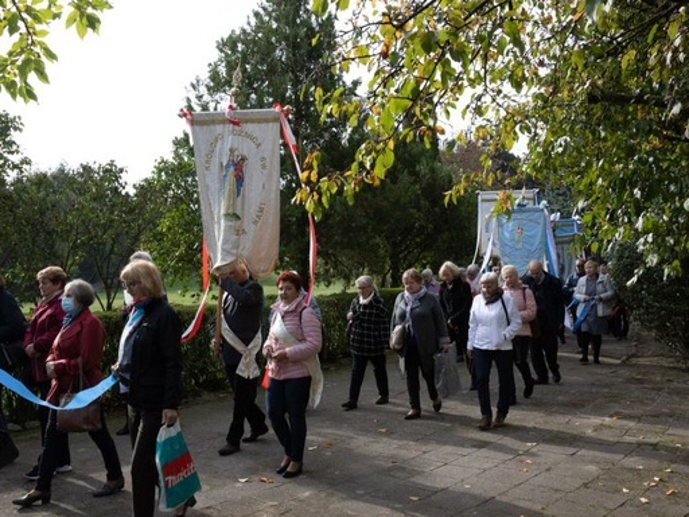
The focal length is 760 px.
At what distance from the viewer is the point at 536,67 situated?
8034mm

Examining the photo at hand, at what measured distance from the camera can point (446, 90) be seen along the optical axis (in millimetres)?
5189

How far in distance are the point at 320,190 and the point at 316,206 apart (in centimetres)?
15

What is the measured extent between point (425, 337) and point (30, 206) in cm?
645

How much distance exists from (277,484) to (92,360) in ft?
6.03

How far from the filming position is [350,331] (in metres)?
9.80

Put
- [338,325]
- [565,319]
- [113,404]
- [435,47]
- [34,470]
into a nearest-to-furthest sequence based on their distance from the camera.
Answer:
[435,47]
[34,470]
[113,404]
[338,325]
[565,319]

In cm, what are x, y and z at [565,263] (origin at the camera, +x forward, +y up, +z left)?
(2222, -13, -634)

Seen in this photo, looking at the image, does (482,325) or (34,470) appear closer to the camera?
(34,470)

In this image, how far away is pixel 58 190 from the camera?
41.3 ft

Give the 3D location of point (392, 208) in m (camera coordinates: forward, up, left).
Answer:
(17.52, 1.16, -1.09)

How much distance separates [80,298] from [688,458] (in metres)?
5.57

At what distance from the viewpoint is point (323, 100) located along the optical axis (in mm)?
5113

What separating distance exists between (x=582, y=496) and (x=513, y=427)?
248 cm

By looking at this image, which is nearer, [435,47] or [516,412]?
[435,47]

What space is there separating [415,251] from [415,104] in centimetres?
1594

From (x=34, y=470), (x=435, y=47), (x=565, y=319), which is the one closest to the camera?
(x=435, y=47)

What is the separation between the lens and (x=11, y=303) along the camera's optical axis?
673 cm

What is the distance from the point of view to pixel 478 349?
8402 millimetres

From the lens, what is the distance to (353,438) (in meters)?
7.97

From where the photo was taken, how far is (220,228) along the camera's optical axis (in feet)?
25.5

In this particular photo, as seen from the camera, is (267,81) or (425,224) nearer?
(267,81)

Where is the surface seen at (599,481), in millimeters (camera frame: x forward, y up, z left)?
(6419, -1838, -2098)
